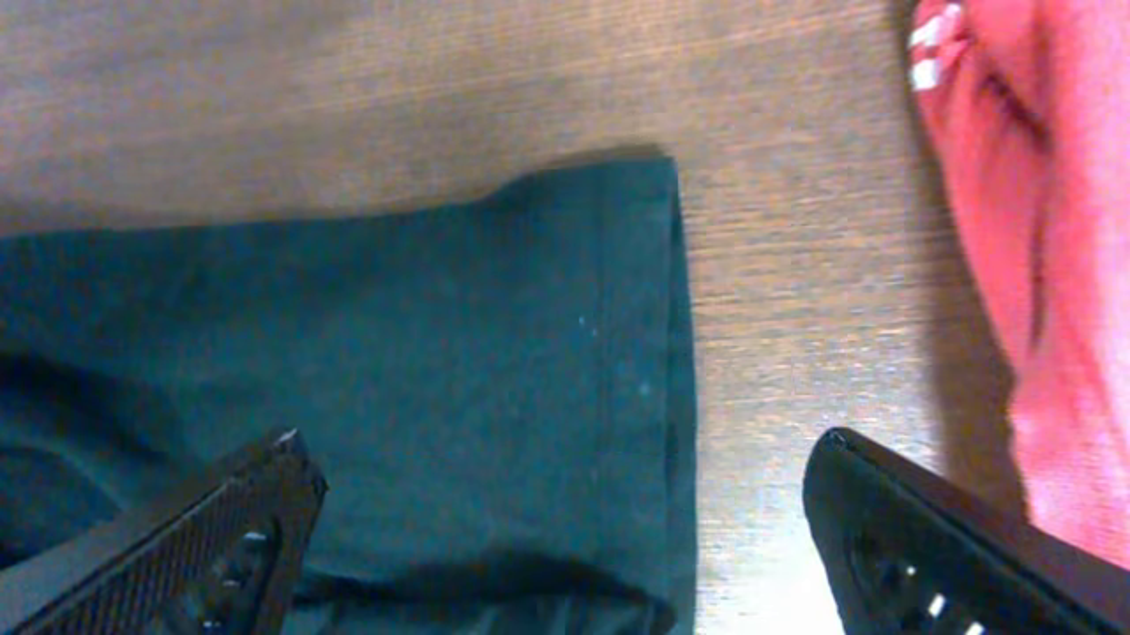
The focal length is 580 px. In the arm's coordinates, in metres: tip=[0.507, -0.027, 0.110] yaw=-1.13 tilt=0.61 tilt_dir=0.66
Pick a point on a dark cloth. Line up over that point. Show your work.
Dark cloth: at (456, 336)
Spot straight below the gripper: (607, 463)
Offset right in the picture ~ -0.057 m
Offset up in the picture ~ 0.047 m
Picture right, in the arm's axes = (cos(yaw), sin(yaw)) = (cos(-1.13), sin(-1.13)) = (0.427, -0.904)
Picture up, in the arm's axes = (-sin(yaw), cos(yaw)) = (0.904, 0.427)
Move = offset right * picture right + offset up * picture up = -0.057 * (0.427, -0.904) + 0.047 * (0.904, 0.427) = (0.018, 0.072) m
New position = tip + move = (0.507, -0.027) + (0.018, 0.072) = (0.525, 0.045) m
Distance to move = sqrt(0.018**2 + 0.072**2) = 0.074 m
Lined up before the move (within 0.02 m)? 0.074 >= 0.02, so no
